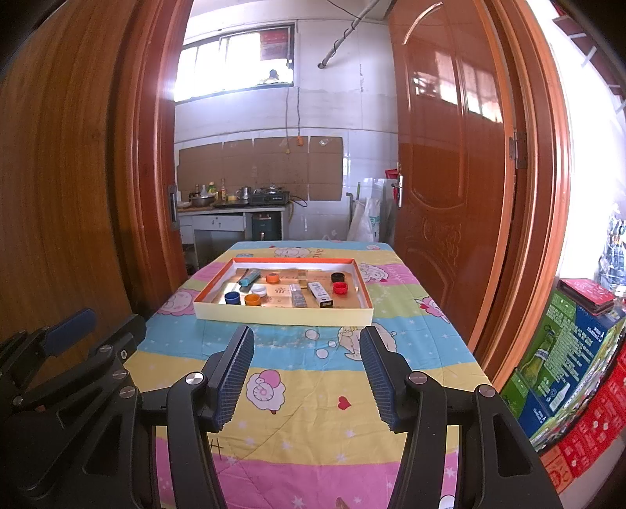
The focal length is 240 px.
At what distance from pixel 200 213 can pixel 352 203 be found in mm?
1452

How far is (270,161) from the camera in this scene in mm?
2247

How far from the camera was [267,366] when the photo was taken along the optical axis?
0.290 m

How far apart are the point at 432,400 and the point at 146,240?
0.493 m

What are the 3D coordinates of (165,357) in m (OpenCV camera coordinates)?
(-0.203, 0.126, 0.282)

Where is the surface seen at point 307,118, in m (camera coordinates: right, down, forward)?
(-0.013, -1.493, 2.081)

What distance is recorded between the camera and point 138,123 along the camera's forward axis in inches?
12.04

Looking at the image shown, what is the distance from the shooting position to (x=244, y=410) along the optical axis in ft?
0.729

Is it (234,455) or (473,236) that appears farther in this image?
(473,236)

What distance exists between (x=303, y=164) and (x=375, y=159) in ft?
2.438

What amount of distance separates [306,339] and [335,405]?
123 millimetres

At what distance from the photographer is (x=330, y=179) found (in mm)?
2296

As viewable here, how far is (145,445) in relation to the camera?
5.0 centimetres

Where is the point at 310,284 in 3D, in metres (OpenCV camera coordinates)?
(0.004, 0.032, 0.482)

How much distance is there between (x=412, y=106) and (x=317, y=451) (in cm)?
128.0

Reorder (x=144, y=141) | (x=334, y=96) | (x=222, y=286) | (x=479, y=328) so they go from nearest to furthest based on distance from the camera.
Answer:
1. (x=144, y=141)
2. (x=222, y=286)
3. (x=479, y=328)
4. (x=334, y=96)

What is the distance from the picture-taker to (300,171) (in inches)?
89.55

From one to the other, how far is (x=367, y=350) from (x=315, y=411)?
16.8cm

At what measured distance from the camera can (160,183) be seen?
40.4 centimetres

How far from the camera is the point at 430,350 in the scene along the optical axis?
0.308 m

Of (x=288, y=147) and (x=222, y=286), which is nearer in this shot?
(x=222, y=286)

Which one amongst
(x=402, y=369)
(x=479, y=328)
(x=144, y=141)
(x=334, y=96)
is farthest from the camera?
(x=334, y=96)

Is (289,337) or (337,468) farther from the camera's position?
(289,337)
